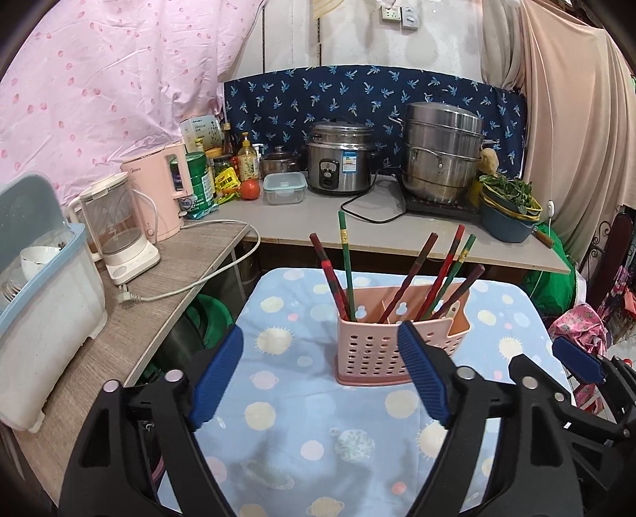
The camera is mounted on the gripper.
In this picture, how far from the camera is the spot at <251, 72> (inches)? About 37.3 inches.
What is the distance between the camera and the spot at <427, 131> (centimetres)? About 61.8 centimetres.
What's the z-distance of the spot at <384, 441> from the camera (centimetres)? About 25.3 centimetres.
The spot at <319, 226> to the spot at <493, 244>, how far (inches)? About 21.3 inches.
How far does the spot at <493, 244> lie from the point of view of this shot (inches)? About 24.2 inches.
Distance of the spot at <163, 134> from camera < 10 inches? No.
